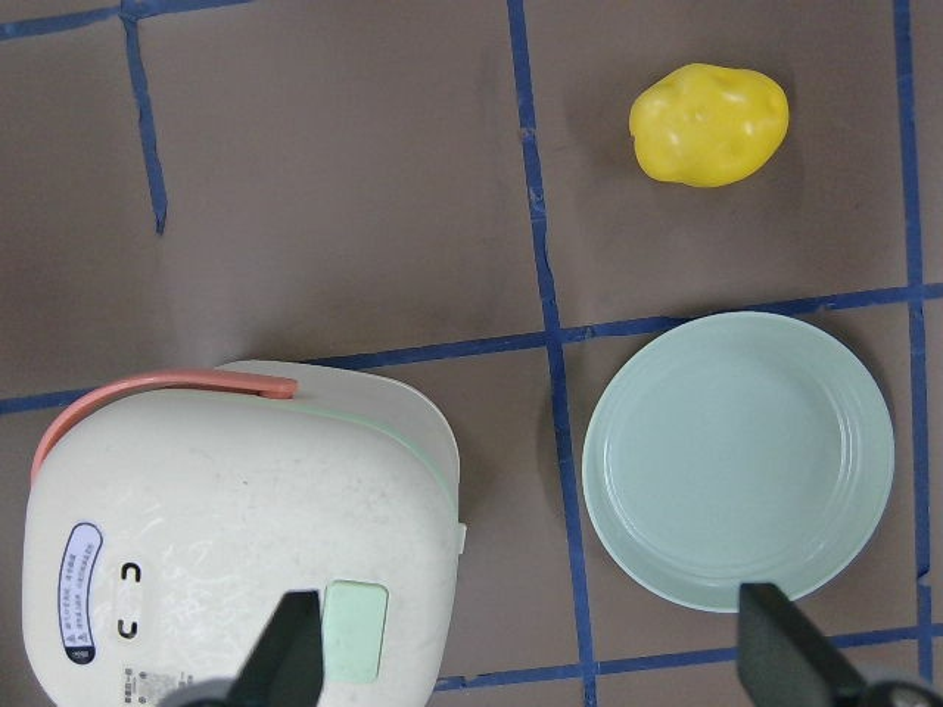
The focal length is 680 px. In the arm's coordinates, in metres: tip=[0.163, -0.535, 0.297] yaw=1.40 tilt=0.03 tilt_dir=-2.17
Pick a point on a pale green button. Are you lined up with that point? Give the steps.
Pale green button: at (355, 604)
Where the gripper would land: (506, 403)
Offset right in the image ~ -0.066 m
Offset up in the image ~ -0.056 m
Image right, in the arm's axes = (cos(yaw), sin(yaw)) = (cos(1.40), sin(1.40)) = (0.170, 0.985)
Image up, in the arm's axes = (-sin(yaw), cos(yaw)) = (-0.985, 0.170)
Move = offset right * image right + offset up * image up = -0.066 * (0.170, 0.985) + (-0.056) * (-0.985, 0.170) = (0.044, -0.075) m
Target = tip + move = (0.163, -0.535) + (0.044, -0.075) = (0.207, -0.610) m
Distance to move = sqrt(0.044**2 + (-0.075)**2) = 0.087 m
Lined up (within 0.02 m)? 0.087 >= 0.02, so no
